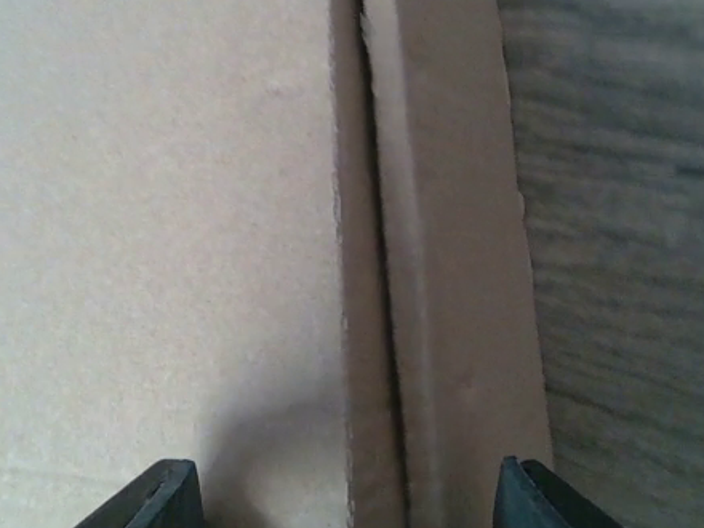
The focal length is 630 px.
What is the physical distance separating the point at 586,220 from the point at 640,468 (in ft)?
0.180

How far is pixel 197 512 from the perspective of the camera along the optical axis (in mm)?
91

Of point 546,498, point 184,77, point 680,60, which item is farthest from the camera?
point 680,60

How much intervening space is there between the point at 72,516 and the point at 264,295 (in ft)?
0.198

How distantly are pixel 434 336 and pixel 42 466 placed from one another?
0.083 meters

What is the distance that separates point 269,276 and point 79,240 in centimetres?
4.9

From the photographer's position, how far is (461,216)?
10.5 centimetres

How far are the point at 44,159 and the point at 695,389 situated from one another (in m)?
0.142

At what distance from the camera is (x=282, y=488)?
8.6 cm

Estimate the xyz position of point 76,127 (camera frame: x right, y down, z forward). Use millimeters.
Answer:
(-55, -27, 122)

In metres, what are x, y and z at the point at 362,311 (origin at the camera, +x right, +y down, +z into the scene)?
(0.001, 0.007, 0.087)

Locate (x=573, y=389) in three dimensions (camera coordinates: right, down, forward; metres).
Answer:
(0.050, 0.028, 0.142)

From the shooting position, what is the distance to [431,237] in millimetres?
94

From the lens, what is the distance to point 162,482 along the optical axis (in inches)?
3.32

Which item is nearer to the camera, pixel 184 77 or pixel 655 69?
pixel 184 77

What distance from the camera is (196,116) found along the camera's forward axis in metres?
0.104

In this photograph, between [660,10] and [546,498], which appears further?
[660,10]

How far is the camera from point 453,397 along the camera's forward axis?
0.301 feet

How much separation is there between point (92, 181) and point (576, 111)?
0.105 meters

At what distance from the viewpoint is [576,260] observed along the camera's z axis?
5.56 inches

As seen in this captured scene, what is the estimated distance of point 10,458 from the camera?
0.124 meters

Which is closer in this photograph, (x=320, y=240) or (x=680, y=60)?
(x=320, y=240)

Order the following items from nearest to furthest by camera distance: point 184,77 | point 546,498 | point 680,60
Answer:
point 546,498
point 184,77
point 680,60
